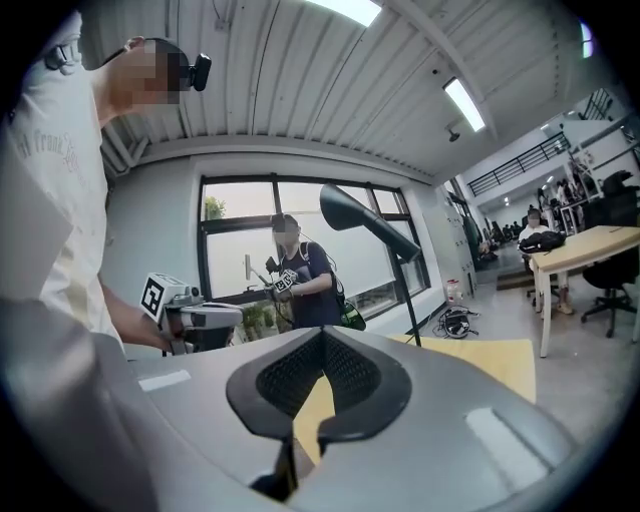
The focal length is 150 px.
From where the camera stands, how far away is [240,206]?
171.3cm

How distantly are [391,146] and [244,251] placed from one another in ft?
9.081

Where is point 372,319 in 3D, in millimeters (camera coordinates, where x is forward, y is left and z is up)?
(1950, -731, -884)

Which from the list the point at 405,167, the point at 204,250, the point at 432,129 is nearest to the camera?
the point at 204,250

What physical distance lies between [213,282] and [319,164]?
78.74 inches

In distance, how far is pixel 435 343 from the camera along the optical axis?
1.576ft

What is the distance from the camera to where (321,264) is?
0.953 metres

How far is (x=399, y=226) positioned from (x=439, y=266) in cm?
107.1

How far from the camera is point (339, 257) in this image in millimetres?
2081

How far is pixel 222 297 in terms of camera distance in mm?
1410

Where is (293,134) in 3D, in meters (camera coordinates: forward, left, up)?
(1.621, 0.350, 1.568)

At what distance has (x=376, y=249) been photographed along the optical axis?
7.717 feet

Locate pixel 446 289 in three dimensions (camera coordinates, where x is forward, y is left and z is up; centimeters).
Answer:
(217.7, -225.2, -59.9)

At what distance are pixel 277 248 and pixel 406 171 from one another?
2900 millimetres

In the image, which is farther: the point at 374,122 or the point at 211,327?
the point at 374,122

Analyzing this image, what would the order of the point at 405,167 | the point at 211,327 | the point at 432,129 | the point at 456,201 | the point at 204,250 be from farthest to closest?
1. the point at 456,201
2. the point at 405,167
3. the point at 432,129
4. the point at 204,250
5. the point at 211,327

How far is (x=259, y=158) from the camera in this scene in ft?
5.163

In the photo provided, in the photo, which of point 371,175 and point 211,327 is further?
point 371,175

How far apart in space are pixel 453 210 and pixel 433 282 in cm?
148.8

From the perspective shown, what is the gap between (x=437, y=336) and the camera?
58.92 inches

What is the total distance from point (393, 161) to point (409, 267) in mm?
2082

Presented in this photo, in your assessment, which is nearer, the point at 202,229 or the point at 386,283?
the point at 202,229

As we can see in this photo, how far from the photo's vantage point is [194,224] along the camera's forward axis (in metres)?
1.300
